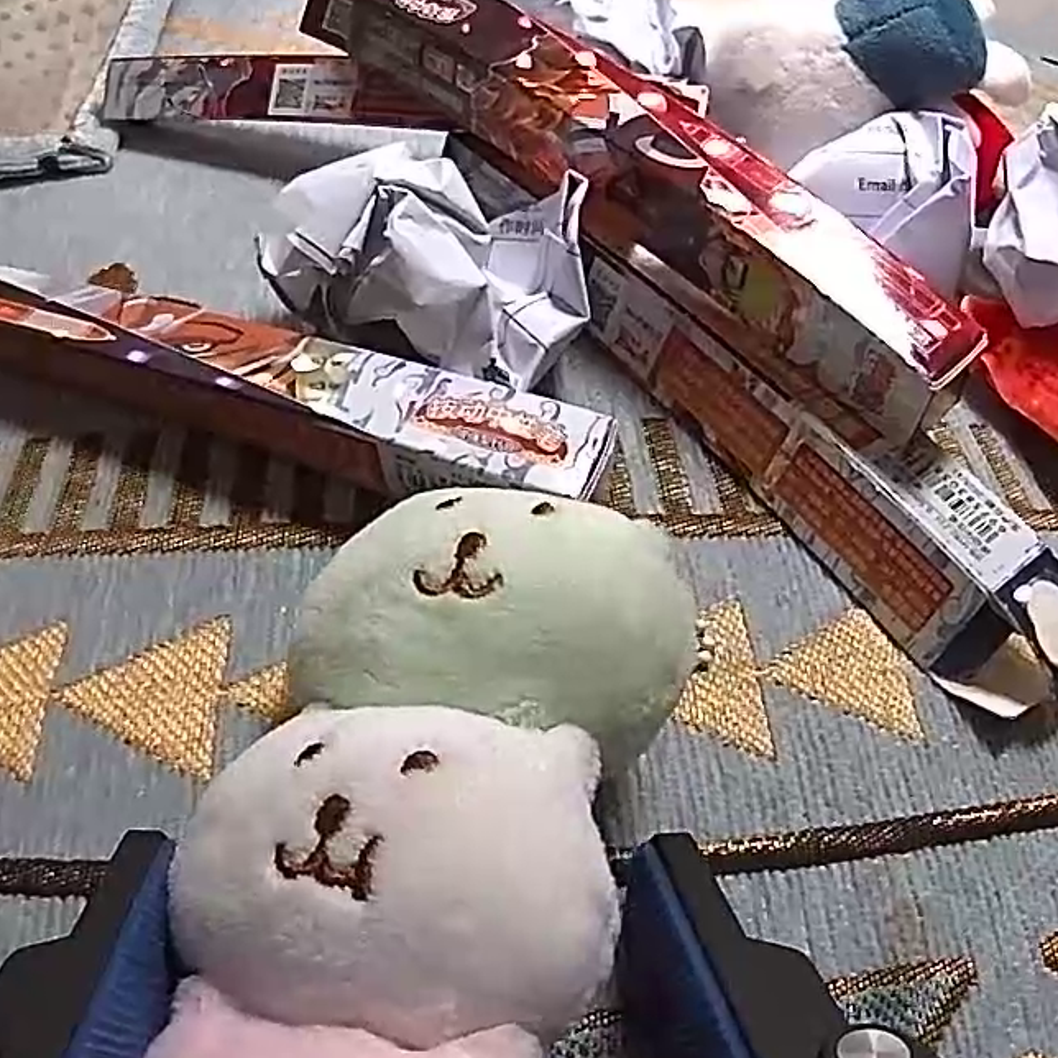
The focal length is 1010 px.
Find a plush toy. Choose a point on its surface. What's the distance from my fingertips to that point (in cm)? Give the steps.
Where the fingertips would meet: pixel (398, 859), depth ≈ 13.1 cm
Plush toy: pixel (524, 607), depth ≈ 11.7 cm
Forward = object depth - fingertip depth = 11.7 - 13.1 = -1.4 cm
Right of the fingertips ≈ 1.5 cm
Down from the fingertips ≈ -3.3 cm
Distance = √(forward² + right² + down²) = √((-1.4)² + 1.5² + (-3.3)²) = 3.9 cm
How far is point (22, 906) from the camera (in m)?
0.124
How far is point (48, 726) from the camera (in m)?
0.142
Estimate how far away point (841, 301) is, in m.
0.147
